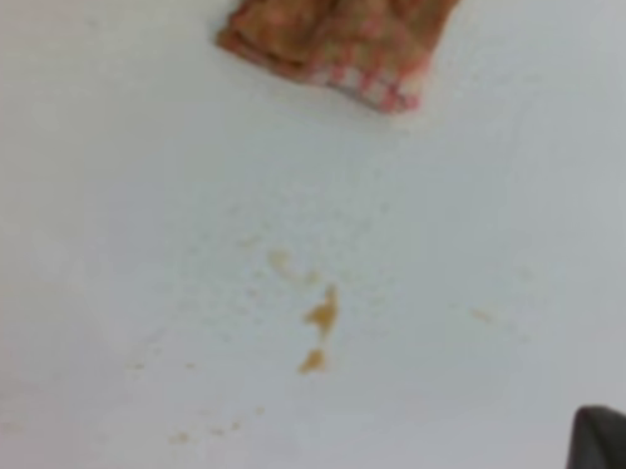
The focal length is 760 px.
The distance between the lens and pixel (x=289, y=324) is 0.308 meters.
Relative to the camera, pixel (x=354, y=305) sits at a depth of 0.311 meters.
The estimated depth of pixel (x=265, y=58) from the camera is 0.323 meters.
